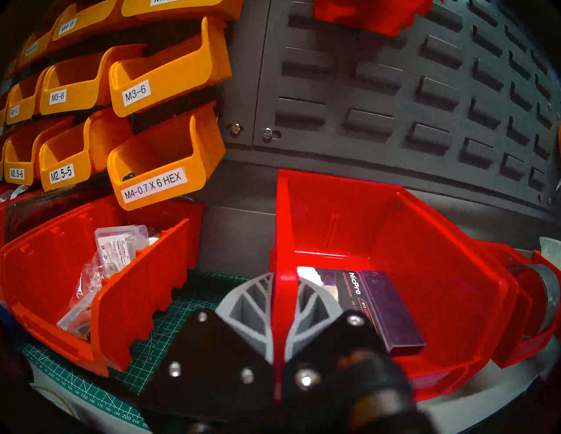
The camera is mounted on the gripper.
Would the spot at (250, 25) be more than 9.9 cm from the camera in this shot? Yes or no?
Yes.
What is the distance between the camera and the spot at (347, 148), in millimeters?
Around 225 mm.
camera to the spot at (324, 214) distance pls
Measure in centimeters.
Around 21.7 cm.
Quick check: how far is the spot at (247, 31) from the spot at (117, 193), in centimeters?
Around 20.1 cm.
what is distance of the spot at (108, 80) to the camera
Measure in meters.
Around 0.144 m.
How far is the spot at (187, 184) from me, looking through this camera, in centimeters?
Around 15.7 cm.
